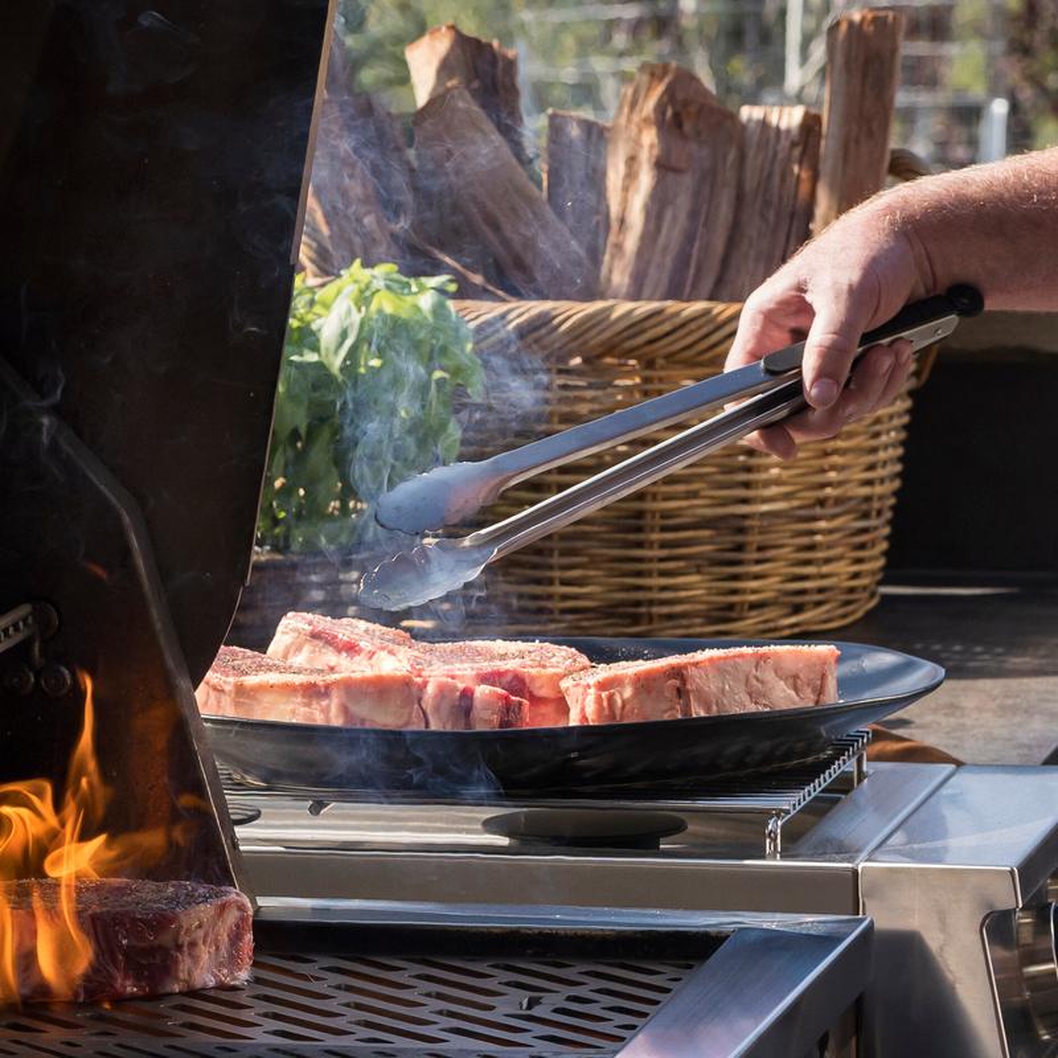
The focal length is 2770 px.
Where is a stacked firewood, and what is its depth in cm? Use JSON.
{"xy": [593, 173], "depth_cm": 225.7}
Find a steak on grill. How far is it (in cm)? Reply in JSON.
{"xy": [349, 694], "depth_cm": 140.3}
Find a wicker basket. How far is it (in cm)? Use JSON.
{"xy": [697, 512], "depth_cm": 198.6}
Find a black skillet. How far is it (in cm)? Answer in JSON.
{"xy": [575, 743], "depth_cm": 134.5}
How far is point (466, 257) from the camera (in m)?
2.190
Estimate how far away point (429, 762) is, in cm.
136.0
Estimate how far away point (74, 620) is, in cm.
119.8
